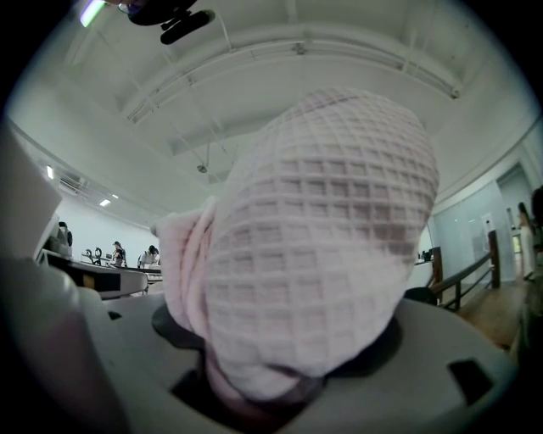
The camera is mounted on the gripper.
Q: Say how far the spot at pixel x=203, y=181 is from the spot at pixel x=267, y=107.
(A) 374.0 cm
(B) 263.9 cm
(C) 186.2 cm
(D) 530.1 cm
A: (B) 263.9 cm
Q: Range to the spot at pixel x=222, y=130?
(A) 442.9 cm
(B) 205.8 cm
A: (B) 205.8 cm
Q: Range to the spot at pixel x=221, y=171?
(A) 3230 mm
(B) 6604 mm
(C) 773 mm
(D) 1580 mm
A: (A) 3230 mm
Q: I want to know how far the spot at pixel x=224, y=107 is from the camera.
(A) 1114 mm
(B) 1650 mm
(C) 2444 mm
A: (B) 1650 mm
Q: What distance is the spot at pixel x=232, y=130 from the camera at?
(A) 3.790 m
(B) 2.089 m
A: (B) 2.089 m
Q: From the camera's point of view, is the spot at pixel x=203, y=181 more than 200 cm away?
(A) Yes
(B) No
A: (A) Yes
